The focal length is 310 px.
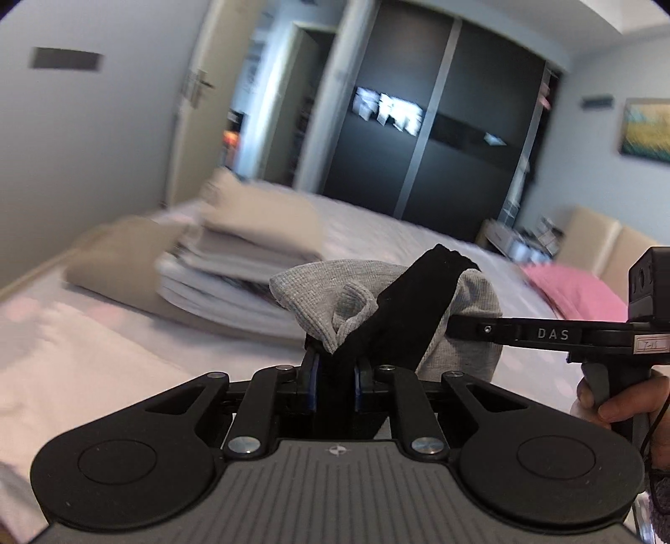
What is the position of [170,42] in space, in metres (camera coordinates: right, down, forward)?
(-0.957, -1.367, 1.212)

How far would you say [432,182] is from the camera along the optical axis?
2.39 metres

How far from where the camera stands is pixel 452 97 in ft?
6.81

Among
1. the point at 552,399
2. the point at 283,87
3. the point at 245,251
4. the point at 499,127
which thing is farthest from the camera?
the point at 283,87

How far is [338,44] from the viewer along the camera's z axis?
196.3 cm

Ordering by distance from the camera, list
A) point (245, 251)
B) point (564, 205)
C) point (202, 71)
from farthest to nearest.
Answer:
point (564, 205) > point (202, 71) > point (245, 251)

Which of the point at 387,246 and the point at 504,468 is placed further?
the point at 387,246

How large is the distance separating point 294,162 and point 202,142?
245.2 cm

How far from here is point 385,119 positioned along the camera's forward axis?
2.24 meters

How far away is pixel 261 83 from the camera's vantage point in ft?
10.22

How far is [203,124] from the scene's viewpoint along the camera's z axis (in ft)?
6.23

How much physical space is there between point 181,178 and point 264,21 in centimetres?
257.7

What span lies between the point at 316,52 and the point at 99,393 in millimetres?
4287

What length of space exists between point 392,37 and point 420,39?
0.742 ft

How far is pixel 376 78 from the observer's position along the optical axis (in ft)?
6.88

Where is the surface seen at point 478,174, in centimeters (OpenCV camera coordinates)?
(118.0, -87.4, 230.6)

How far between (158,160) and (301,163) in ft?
3.86

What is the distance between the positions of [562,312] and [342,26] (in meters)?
2.50

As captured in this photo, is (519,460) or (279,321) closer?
(519,460)

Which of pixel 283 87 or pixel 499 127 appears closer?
pixel 499 127

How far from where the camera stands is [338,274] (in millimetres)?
169

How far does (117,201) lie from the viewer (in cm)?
139.8

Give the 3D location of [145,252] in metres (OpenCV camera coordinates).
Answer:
(-0.342, -0.049, 0.483)
